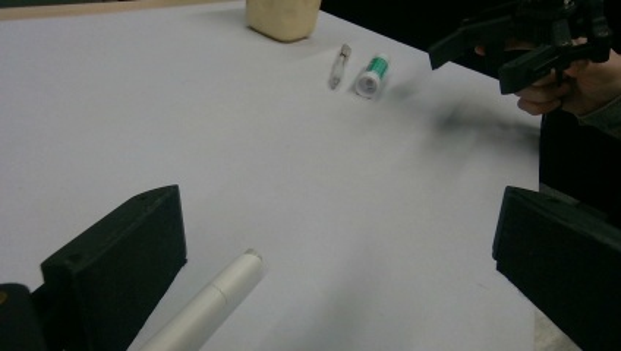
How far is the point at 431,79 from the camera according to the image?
45.0cm

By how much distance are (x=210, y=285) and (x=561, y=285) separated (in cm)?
13.3

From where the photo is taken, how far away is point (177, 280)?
15.3 cm

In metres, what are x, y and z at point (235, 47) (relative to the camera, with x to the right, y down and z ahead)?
(-0.089, -0.155, 0.383)

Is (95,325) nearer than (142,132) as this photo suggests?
Yes

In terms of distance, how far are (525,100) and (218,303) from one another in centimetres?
34.3

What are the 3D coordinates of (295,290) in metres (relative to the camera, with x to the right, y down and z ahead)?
(-0.007, 0.059, 0.162)

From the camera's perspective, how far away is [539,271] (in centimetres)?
7.2

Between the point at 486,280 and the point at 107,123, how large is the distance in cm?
27.8

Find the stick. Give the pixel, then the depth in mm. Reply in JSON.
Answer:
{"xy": [205, 307], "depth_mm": 142}

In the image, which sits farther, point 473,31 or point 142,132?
point 473,31

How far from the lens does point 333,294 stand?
165 mm

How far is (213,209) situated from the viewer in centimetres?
19.0

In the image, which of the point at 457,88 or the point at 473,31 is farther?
the point at 457,88

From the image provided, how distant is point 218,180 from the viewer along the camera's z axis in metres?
0.21

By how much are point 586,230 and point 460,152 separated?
0.866 feet

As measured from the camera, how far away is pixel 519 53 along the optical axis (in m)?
0.32

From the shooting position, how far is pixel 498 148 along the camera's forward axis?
33.3 cm
